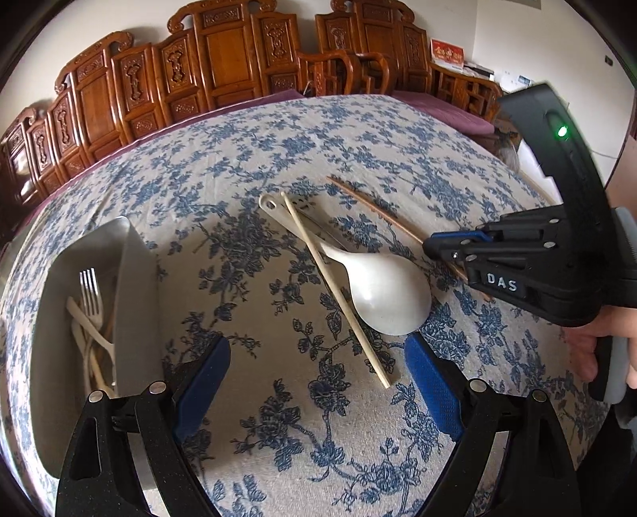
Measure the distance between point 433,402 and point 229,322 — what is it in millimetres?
138

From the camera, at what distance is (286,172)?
277mm

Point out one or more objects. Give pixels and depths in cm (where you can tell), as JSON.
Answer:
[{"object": "floral tablecloth", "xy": [279, 131], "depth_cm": 36.2}, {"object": "pale chopstick", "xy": [335, 288], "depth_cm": 17.1}, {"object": "fork", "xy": [90, 292]}, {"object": "grey tray", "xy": [135, 278], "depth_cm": 14.3}]

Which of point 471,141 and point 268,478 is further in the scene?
point 471,141

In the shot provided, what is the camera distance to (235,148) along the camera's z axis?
1.081 ft

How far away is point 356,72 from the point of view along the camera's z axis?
1.752 feet

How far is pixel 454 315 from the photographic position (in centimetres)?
16.1

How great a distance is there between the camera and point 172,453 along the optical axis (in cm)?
4.1

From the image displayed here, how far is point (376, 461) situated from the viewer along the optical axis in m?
0.11

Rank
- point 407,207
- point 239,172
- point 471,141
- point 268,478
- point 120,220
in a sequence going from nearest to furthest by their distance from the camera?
1. point 268,478
2. point 120,220
3. point 407,207
4. point 239,172
5. point 471,141

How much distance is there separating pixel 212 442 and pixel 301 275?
0.446 feet

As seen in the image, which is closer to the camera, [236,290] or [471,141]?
[236,290]

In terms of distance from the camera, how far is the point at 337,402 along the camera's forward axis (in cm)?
13.0

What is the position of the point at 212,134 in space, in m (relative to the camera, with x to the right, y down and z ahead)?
(-0.202, -0.261, 0.383)

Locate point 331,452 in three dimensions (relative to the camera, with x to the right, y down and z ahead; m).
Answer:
(0.008, 0.104, 0.112)

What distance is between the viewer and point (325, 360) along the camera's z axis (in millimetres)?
147

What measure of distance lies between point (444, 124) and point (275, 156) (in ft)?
1.30

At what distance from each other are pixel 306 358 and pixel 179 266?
13.8 cm
